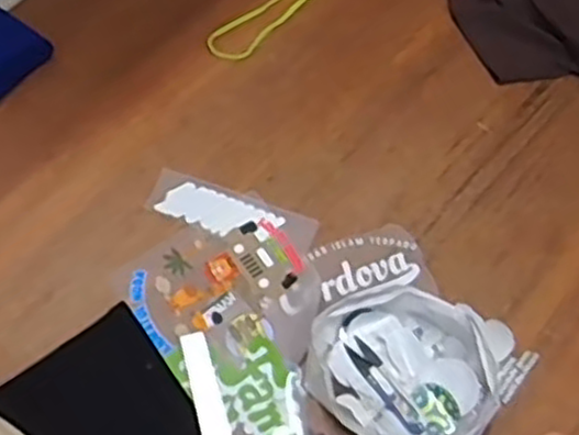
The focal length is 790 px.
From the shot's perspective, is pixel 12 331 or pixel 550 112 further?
pixel 550 112

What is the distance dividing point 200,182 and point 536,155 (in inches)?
16.46

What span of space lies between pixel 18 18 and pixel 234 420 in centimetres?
59.9

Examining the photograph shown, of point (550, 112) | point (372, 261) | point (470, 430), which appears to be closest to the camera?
point (470, 430)

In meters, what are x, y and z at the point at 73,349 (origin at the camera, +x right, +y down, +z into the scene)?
(-0.230, 0.142, 0.866)

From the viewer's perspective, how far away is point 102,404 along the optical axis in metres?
0.838

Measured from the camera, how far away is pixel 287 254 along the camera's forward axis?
90.5 centimetres

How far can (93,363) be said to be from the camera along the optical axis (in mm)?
860

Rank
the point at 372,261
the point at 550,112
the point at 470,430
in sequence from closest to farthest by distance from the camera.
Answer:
the point at 470,430, the point at 372,261, the point at 550,112

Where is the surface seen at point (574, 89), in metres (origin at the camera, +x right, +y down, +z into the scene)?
(0.372, -0.168, 1.006)

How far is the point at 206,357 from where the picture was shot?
33.39 inches

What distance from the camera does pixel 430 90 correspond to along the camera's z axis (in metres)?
1.009

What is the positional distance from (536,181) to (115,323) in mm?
522

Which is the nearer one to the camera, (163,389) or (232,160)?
(163,389)

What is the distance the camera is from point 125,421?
2.720ft

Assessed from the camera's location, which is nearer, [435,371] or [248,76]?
[435,371]

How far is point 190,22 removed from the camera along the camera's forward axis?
3.519 ft

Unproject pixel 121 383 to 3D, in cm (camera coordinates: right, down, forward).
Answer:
(-17.6, 17.6, 84.9)

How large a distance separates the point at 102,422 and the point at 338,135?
17.14 inches

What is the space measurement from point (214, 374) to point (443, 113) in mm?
433

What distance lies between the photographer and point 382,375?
0.826m

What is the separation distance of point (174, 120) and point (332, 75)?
21.1cm

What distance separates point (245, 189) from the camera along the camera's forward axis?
3.136 feet
